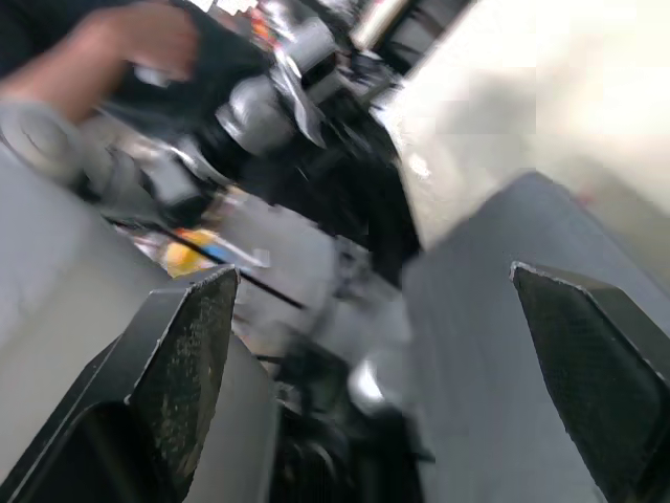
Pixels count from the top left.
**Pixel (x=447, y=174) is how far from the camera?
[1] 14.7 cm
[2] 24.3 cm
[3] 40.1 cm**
[3]

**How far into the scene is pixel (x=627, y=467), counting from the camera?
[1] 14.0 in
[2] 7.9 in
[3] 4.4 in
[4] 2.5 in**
[4]

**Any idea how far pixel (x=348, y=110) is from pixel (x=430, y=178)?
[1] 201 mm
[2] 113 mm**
[2]

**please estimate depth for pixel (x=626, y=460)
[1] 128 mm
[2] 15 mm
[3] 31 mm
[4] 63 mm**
[4]

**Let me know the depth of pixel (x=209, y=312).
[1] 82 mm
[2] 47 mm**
[1]

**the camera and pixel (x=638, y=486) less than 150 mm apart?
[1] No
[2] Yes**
[2]

